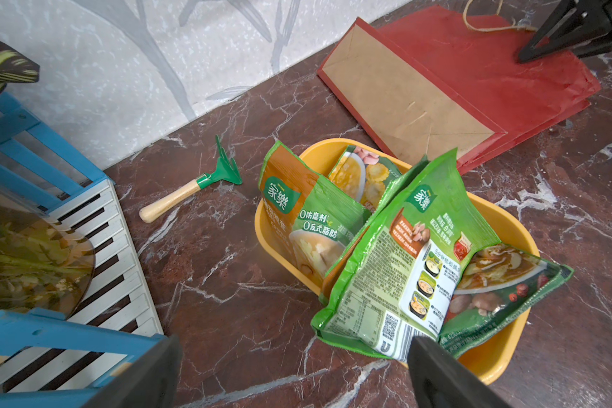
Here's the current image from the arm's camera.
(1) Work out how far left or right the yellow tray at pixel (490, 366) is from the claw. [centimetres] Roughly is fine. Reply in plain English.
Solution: Best guess: 14cm to the right.
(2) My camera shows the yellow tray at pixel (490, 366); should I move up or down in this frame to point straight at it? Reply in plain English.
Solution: Head down to aim at the yellow tray at pixel (490, 366).
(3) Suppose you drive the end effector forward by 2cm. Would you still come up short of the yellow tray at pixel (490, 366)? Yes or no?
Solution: Yes
